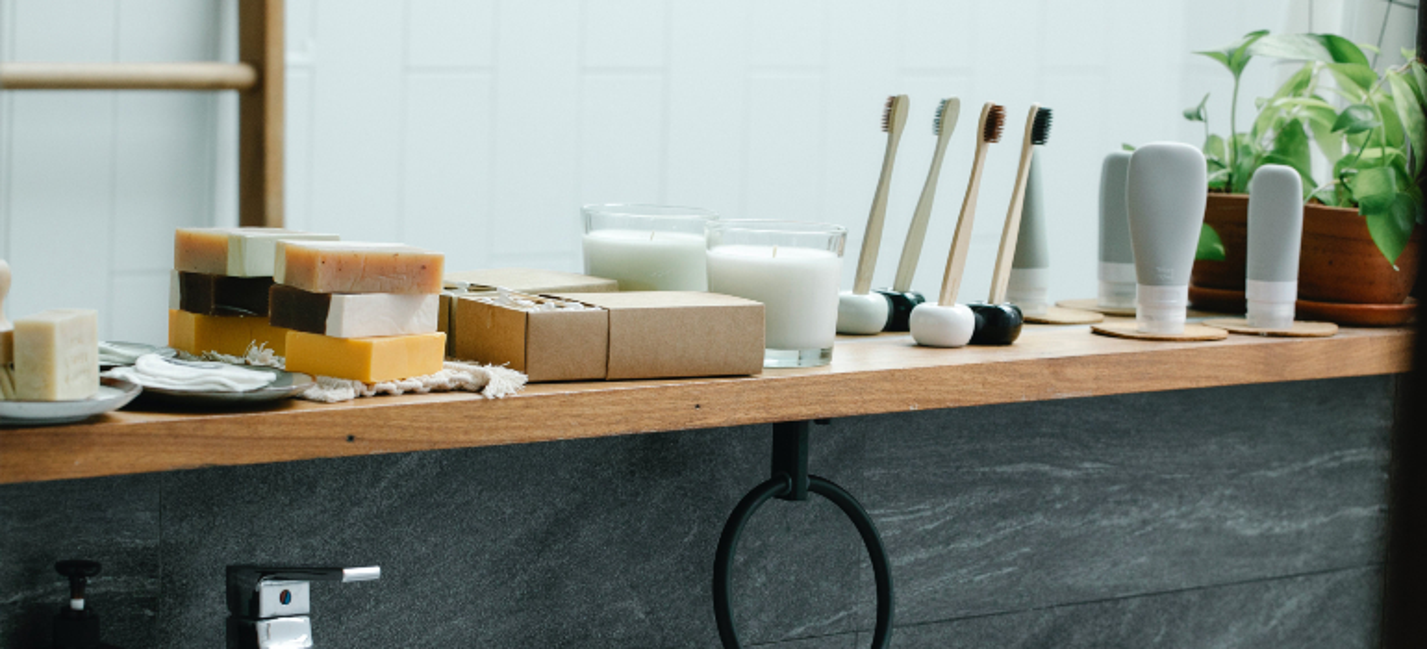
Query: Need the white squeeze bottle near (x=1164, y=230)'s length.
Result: About 0.13 metres
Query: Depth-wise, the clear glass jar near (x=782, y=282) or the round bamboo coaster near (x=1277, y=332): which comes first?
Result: The clear glass jar
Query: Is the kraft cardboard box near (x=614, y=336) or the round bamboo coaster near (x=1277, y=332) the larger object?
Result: The kraft cardboard box
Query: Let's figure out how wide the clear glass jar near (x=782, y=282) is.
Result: About 0.07 metres
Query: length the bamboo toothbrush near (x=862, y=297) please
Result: About 0.17 metres
